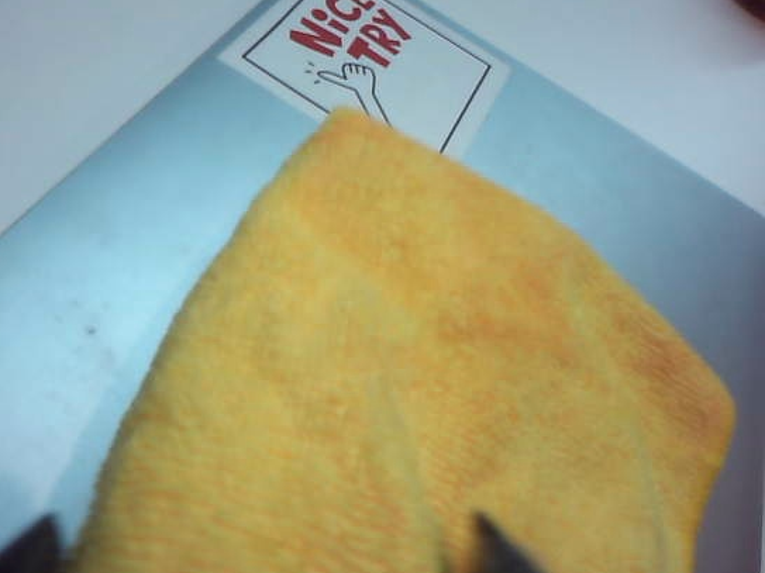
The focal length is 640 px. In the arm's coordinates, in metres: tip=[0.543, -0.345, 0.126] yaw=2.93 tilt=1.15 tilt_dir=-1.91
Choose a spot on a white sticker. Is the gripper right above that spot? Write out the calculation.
White sticker: pixel (358, 52)
Where the gripper would land: (236, 567)
Offset right in the picture ≈ 0.031 m
Offset up in the picture ≈ 0.189 m
Picture right, in the arm's axes = (cos(yaw), sin(yaw)) = (cos(2.93), sin(2.93)) = (-0.978, 0.210)
Picture up, in the arm's axes = (-sin(yaw), cos(yaw)) = (-0.210, -0.978)
Move = offset right × picture right + offset up × picture up = 0.031 × (-0.978, 0.210) + 0.189 × (-0.210, -0.978) = (-0.070, -0.178) m
New position = tip + move = (0.543, -0.345) + (-0.070, -0.178) = (0.473, -0.523) m
Distance to move = √((-0.070)² + (-0.178)²) = 0.191 m
Lined up (within 0.02 m)? 0.191 ≥ 0.02, so no
